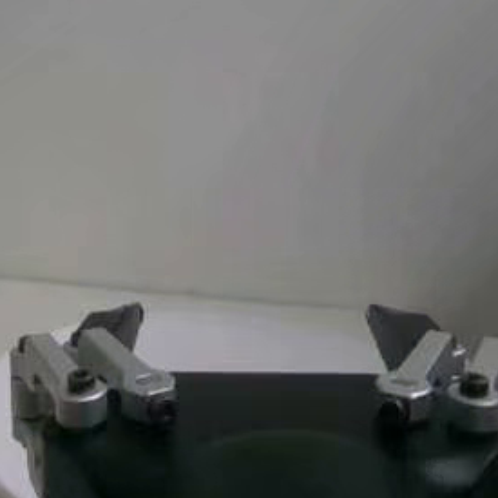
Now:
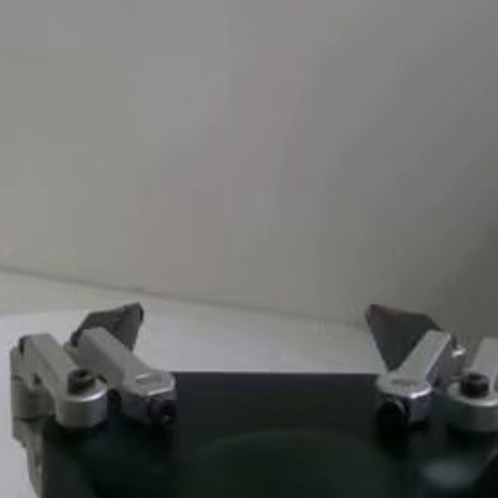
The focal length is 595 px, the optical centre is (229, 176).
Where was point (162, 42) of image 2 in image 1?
[196, 52]
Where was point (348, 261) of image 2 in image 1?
[394, 251]
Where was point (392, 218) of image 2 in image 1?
[434, 205]
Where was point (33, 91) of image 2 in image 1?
[78, 110]
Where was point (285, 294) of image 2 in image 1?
[334, 287]
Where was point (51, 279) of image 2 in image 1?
[109, 288]
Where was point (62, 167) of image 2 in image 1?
[111, 180]
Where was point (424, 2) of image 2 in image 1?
out of view
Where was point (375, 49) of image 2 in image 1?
[404, 41]
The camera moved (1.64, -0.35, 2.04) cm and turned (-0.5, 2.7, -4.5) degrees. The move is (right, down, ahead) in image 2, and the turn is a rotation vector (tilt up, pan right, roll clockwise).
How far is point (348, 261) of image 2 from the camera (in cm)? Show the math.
In image 1: (394, 251)
Lens distortion: small
With the camera's turn undone = (394, 251) rotated by (0.5, -2.7, 4.5) degrees = (358, 256)
Parallax in x = 358 - 348 = 10 px
Pixels from centre = 358 - 229 = 129 px
Depth = (focal length * move right - pixels from centre * move ahead) / parallax = (595 * 1.64 - 129 * 2.04) / 10 = (975.8 - 263.16) / 10 = 712.64 / 10 = 71.3 cm
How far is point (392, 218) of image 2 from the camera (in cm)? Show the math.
In image 1: (434, 205)
Lens distortion: small
With the camera's turn undone = (434, 205) rotated by (0.5, -2.7, 4.5) degrees = (400, 214)
Parallax in x = 400 - 392 = 8 px, too small to triangulate
Depth by eye: about 71.1 cm
